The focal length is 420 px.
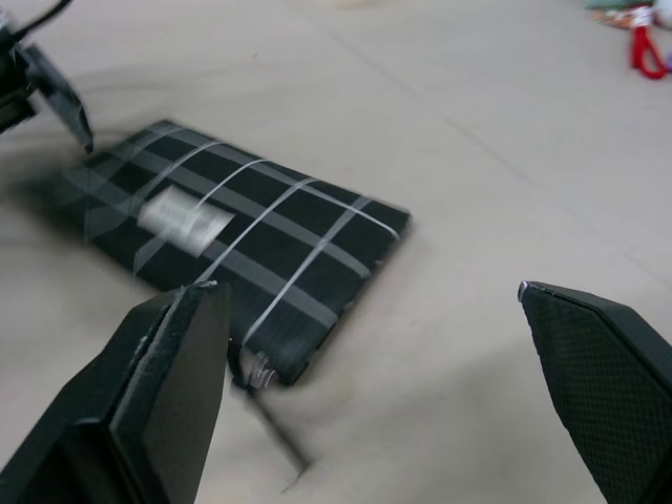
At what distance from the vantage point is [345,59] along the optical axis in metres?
0.396

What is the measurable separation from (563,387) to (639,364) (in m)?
0.023

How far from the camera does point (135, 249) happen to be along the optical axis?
8.86 inches

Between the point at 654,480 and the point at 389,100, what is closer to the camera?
the point at 654,480

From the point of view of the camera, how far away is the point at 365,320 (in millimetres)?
205

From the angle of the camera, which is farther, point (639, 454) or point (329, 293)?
point (329, 293)

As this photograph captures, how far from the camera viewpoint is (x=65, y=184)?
26.5cm

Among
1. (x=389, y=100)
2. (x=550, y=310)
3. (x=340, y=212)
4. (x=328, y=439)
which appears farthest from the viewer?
(x=389, y=100)

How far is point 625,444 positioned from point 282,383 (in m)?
0.141

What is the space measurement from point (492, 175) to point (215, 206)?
18.7 centimetres

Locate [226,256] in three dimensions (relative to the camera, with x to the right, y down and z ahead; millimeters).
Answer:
(-54, 3, 215)

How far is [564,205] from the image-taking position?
269 mm

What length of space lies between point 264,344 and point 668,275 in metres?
0.229

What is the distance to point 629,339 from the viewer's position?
6.7 centimetres

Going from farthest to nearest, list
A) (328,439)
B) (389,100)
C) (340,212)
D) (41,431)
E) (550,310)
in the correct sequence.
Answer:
1. (389,100)
2. (340,212)
3. (328,439)
4. (550,310)
5. (41,431)

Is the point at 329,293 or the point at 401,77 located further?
the point at 401,77

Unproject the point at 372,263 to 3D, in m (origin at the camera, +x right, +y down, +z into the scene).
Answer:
(0.022, 0.006, 0.217)

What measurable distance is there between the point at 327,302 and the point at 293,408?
0.050 meters

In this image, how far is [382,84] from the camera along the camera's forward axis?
0.366 metres

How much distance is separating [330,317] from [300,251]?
4.1cm

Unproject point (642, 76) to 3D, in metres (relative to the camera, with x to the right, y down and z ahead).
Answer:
(0.281, -0.158, 0.369)

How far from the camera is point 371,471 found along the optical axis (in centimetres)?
16.1

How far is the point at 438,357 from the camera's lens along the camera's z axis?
0.189 metres
